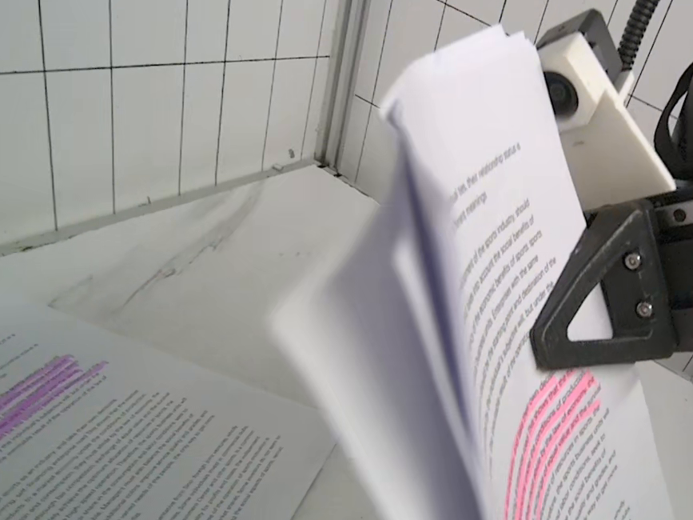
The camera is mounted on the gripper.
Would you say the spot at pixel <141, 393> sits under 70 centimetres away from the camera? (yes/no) Yes
